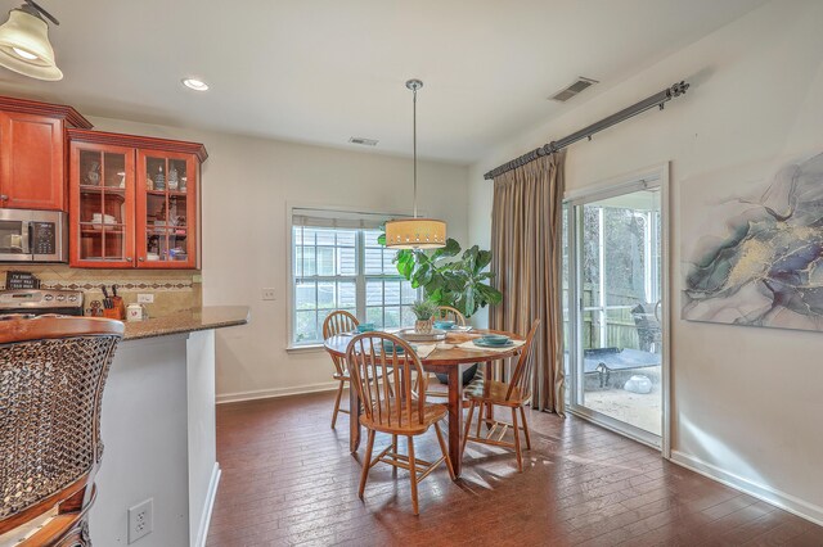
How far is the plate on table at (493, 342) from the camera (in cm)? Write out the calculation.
Endpoints: (473, 343), (513, 342)
Real span: about 27.2 cm
Span in pixels = sqrt((513 - 473)^2 + (343 - 342)^2) = 40 px
Focal length: about 390 px
Depth = focal length * real span / span in pixels = 390 * 27.2 / 40 = 265.2 cm
